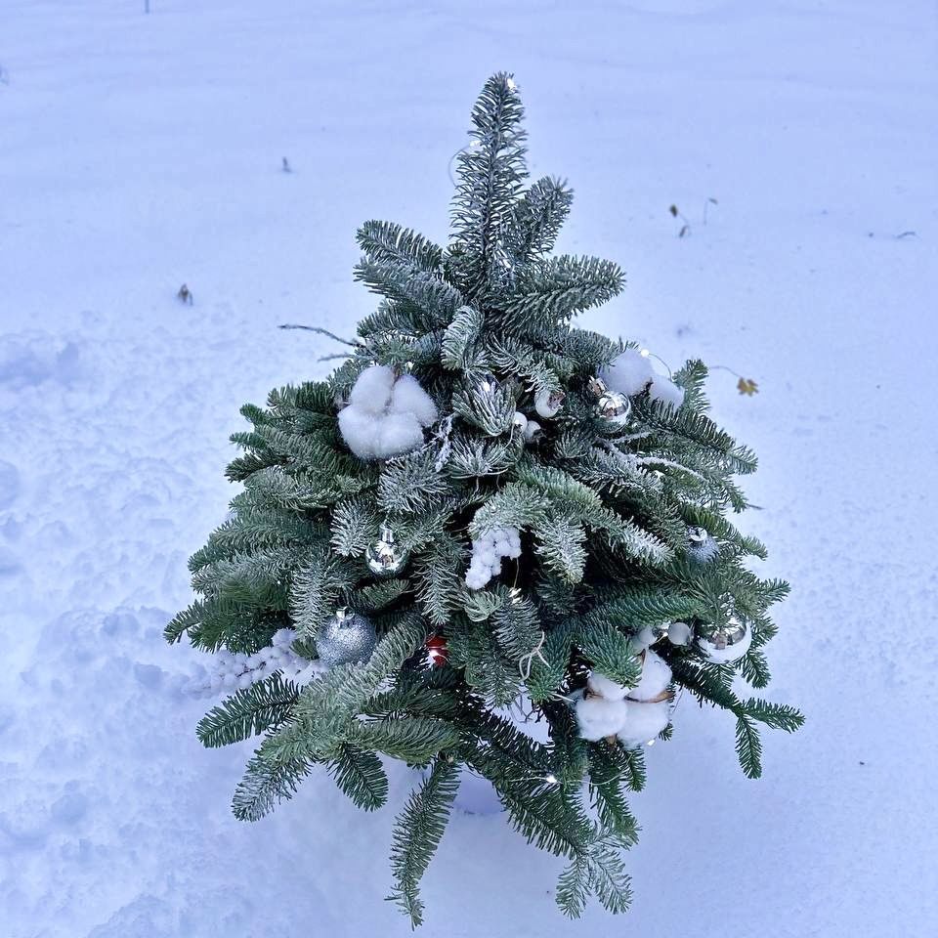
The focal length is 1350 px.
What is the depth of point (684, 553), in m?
0.864
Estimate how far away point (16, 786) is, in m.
0.967
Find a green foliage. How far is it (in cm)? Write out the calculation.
Pixel: (465, 496)
Edges: (418, 918), (512, 80)
Span in the image = sqrt((512 - 418)**2 + (918 - 80)**2) = 843 px
True span ~ 53.3 cm
Depth = focal length * true span / span in the image = 1350 * 53.3 / 843 = 85.4 cm
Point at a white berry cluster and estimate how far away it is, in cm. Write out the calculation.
Pixel: (253, 666)
Edges: (186, 685), (316, 662)
Span in the image = sqrt((316 - 186)**2 + (685 - 662)**2) = 132 px
True span ~ 9.4 cm
Depth = focal length * true span / span in the image = 1350 * 9.4 / 132 = 96.1 cm
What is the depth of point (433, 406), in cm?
83.8
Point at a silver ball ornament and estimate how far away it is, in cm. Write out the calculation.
Pixel: (346, 638)
Edges: (319, 653), (372, 624)
Span in the image = sqrt((372 - 319)**2 + (653 - 624)**2) = 60 px
True span ~ 3.8 cm
Depth = focal length * true span / span in the image = 1350 * 3.8 / 60 = 85.5 cm
